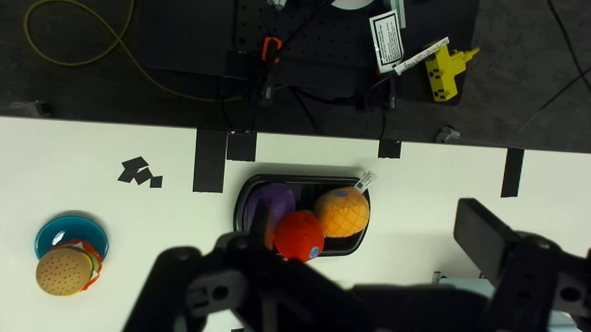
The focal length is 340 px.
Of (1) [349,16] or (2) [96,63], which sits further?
(2) [96,63]

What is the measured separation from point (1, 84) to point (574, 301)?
1.549 m

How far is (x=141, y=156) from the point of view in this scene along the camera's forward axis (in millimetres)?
546

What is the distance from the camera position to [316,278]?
0.091m

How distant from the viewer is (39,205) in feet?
1.695

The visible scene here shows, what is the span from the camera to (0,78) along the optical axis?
115.0 centimetres

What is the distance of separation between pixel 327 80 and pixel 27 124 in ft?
1.536

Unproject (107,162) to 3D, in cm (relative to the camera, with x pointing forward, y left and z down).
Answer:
(53.4, 29.9, -0.7)

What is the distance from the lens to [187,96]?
1.319m

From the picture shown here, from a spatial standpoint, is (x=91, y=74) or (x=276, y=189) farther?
(x=91, y=74)

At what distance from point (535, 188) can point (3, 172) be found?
3.385 ft

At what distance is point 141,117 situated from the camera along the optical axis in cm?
129.2

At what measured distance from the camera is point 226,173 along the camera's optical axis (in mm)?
588

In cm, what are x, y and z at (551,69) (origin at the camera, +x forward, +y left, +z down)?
(171.2, -128.7, -49.1)

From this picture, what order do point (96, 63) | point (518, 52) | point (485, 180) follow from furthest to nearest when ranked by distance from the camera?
1. point (518, 52)
2. point (96, 63)
3. point (485, 180)

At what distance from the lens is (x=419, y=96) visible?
2.186 ft

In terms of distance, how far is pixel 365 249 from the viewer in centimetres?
69.1

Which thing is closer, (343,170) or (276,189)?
(276,189)

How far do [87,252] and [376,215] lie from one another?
0.511 metres

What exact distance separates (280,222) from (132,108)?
3.247 feet

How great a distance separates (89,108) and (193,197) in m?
0.918

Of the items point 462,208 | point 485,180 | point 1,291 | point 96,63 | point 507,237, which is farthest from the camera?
point 96,63

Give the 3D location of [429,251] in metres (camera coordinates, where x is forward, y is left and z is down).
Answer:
(0.738, -0.289, 0.184)
